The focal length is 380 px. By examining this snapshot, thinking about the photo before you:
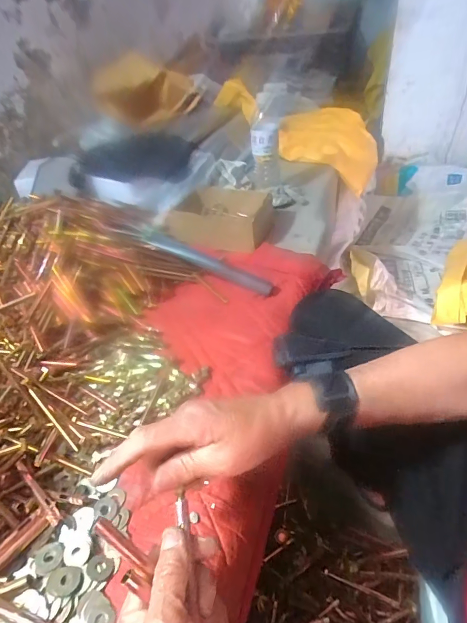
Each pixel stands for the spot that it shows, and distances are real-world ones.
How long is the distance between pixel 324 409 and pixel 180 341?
290 mm

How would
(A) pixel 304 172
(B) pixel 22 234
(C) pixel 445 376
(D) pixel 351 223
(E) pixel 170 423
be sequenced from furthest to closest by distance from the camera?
(D) pixel 351 223 > (A) pixel 304 172 > (B) pixel 22 234 > (C) pixel 445 376 > (E) pixel 170 423

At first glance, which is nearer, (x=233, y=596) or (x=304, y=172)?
(x=233, y=596)

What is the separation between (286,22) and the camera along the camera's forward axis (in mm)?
2278

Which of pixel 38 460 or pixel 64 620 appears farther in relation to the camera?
pixel 38 460

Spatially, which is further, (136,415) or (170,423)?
(136,415)

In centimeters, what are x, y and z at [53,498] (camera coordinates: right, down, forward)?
(-17.3, 17.9, 36.3)

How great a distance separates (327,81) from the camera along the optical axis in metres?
2.498

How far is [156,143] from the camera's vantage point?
2.742ft

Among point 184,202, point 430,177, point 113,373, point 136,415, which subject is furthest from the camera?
point 430,177

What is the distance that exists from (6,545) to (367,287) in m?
1.124

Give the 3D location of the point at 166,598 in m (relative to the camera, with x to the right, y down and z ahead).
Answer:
(-0.041, 0.175, 0.230)

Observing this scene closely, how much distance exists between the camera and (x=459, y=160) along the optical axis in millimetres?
1678

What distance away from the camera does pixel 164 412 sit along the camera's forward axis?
0.446 meters

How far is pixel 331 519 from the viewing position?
27.45 inches

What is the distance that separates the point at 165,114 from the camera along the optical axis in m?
1.161

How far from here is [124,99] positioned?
1.261 meters

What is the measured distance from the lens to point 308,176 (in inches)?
42.19

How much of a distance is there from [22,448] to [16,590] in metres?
0.120

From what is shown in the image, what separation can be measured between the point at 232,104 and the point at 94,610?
4.080ft

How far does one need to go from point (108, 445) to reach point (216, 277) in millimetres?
331

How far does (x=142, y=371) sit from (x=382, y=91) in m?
2.286

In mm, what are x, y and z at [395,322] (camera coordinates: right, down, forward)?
(516, 34, 1207)
